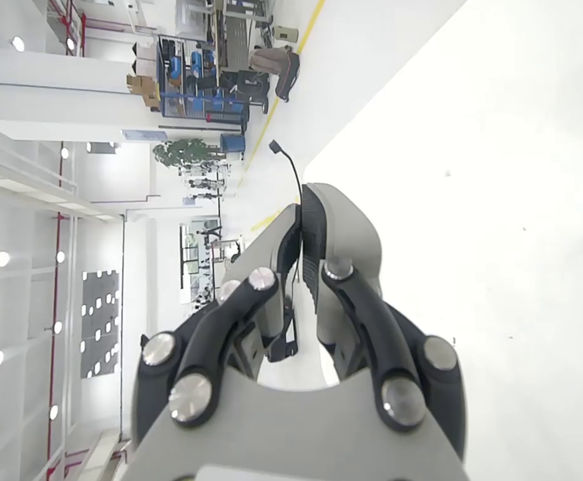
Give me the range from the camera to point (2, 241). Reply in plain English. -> Its depth is about 535 centimeters.
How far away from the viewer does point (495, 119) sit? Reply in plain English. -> 26 centimeters or so.
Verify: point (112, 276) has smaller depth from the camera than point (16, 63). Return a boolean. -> False
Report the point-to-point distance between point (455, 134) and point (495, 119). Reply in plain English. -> The distance is about 5 centimeters.
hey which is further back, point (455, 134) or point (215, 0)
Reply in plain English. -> Point (215, 0) lies farther out.
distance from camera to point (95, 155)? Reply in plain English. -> It's about 621 centimeters away.
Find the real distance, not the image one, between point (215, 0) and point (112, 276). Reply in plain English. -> It comes to 632 centimeters.
